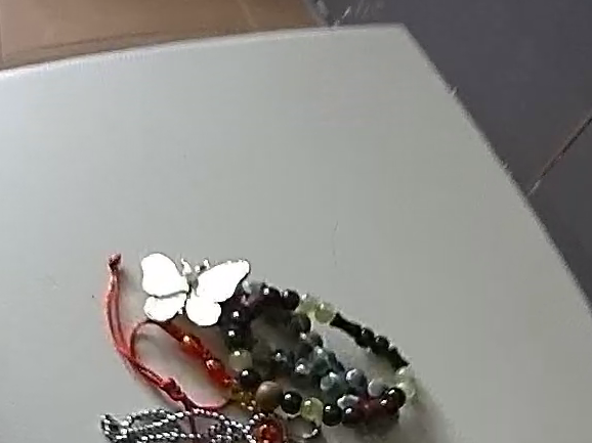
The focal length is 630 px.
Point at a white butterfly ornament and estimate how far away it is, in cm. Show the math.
Location: (177, 284)
Edge pixels: (142, 286), (232, 294)
Apparent span = √((232 − 142)² + (294 − 286)²) = 90 px
Actual span ≈ 3.3 cm
Depth = focal length × actual span / apparent span = 630 × 3.3 / 90 = 23.1 cm
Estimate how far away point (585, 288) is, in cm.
68.4
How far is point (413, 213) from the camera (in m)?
0.275
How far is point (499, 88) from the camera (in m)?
0.721
